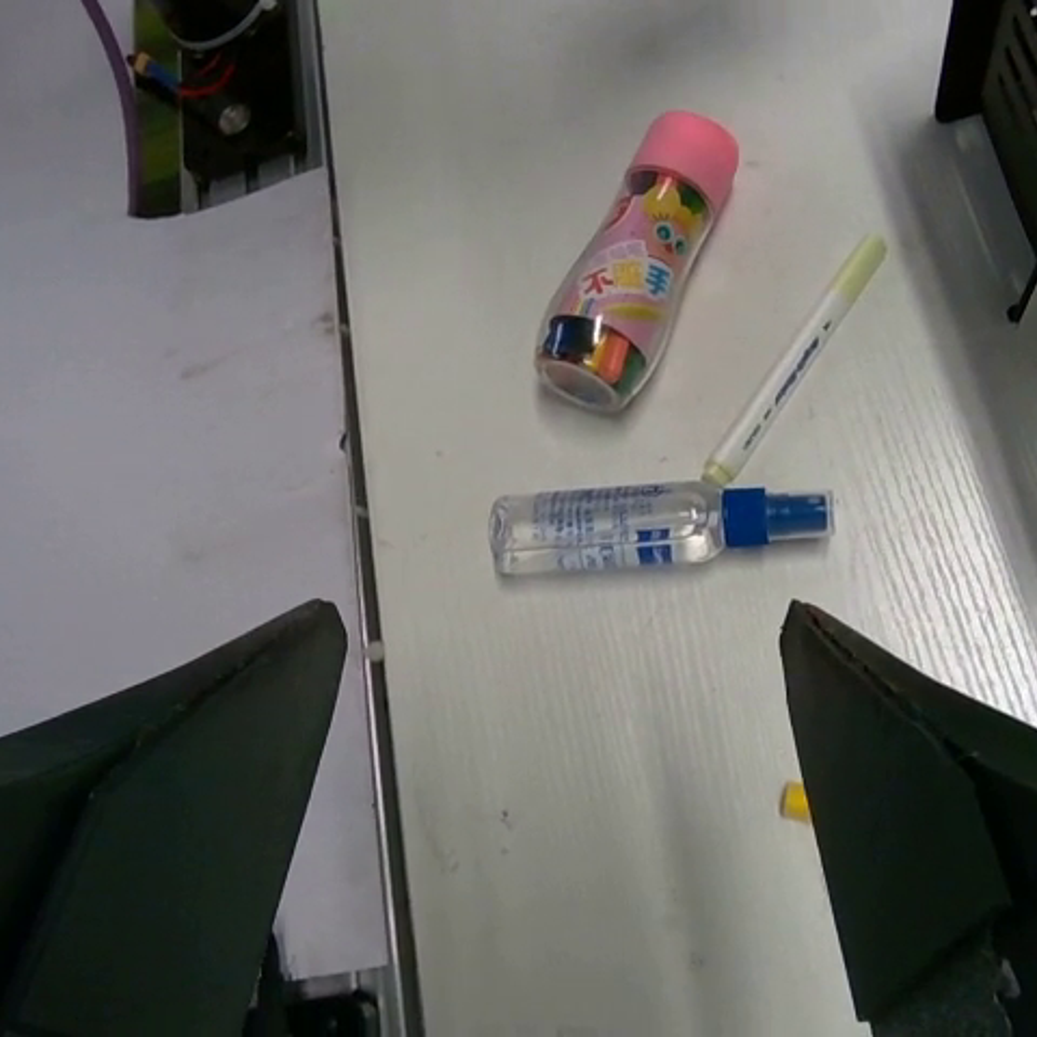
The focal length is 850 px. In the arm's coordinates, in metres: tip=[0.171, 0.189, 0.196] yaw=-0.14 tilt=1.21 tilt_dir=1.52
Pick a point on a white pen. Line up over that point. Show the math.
White pen: at (742, 437)
Where the gripper would land: (692, 720)
Gap right in the image ≈ 0.024 m
Gap up in the image ≈ 0.110 m
Image right, in the arm's axes = (cos(yaw), sin(yaw)) = (cos(-0.14), sin(-0.14)) = (0.990, -0.140)
Image up, in the arm's axes = (-sin(yaw), cos(yaw)) = (0.140, 0.990)
Move = gap right × image right + gap up × image up = 0.024 × (0.990, -0.140) + 0.110 × (0.140, 0.990) = (0.039, 0.106) m
Target = tip + move = (0.171, 0.189) + (0.039, 0.106) = (0.210, 0.295) m
Length of the move = √(0.039² + 0.106²) = 0.113 m
Lined up already (within 0.02 m)? 0.113 ≥ 0.02, so no
